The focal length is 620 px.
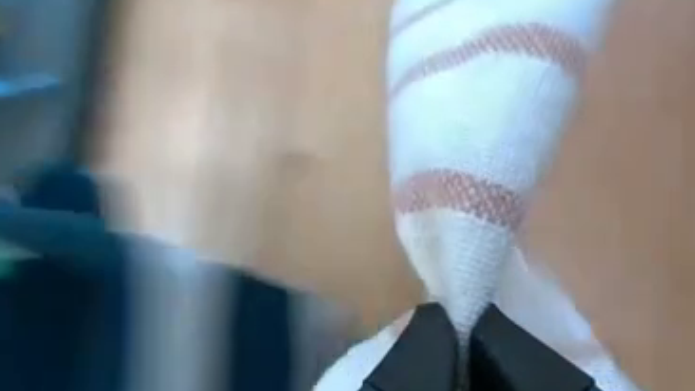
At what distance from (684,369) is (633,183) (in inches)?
2.69

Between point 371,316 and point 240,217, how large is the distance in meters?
0.111

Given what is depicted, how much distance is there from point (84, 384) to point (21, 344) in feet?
0.160

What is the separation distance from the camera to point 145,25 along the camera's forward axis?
0.463 metres

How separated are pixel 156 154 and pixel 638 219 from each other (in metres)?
0.312

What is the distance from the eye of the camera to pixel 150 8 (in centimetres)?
46.2

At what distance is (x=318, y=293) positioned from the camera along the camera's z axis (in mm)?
308

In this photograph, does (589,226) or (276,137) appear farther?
(276,137)

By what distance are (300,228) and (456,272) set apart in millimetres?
228

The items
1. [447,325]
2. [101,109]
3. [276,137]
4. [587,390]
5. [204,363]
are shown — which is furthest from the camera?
[101,109]

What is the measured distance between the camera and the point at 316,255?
0.314 meters

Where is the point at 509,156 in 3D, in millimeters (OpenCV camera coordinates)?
(28, -7, 104)

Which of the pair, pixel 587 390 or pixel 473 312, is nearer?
pixel 587 390

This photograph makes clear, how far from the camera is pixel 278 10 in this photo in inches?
14.57

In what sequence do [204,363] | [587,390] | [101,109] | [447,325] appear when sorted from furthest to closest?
[101,109]
[204,363]
[447,325]
[587,390]

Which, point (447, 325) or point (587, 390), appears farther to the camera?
point (447, 325)

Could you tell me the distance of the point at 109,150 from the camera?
0.462 meters

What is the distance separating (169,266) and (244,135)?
0.178 metres

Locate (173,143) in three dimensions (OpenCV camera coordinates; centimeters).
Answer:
(-11.3, -3.4, 41.1)

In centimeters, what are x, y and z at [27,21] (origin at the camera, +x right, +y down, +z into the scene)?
(-125.7, -68.1, 252.2)

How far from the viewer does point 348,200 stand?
0.307m

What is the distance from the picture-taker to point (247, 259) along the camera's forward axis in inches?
13.68

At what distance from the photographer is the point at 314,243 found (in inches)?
12.44
